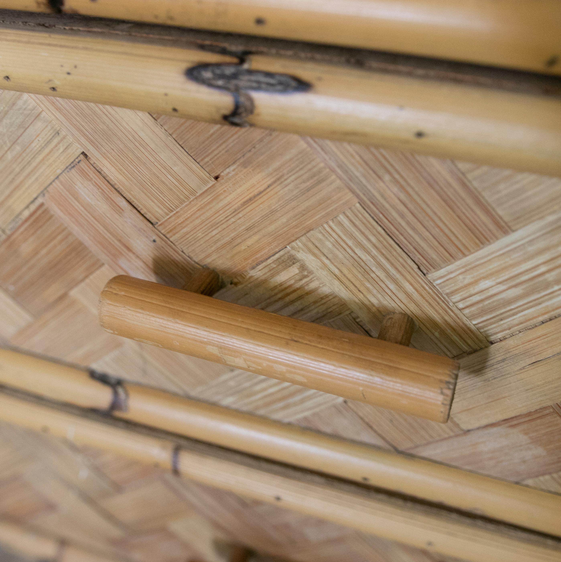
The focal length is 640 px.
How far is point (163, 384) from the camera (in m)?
0.27
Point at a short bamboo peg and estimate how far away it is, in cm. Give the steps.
Pixel: (282, 347)
Edges: (102, 299), (453, 391)
Size in pixels = √((453 − 102)² + (391 − 299)²) = 363 px
Physical size ≈ 10.8 cm
Distance = focal length × physical size ÷ size in pixels = 640 × 10.8 ÷ 363 = 19.0 cm
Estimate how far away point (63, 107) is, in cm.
20.1
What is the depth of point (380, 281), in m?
0.20
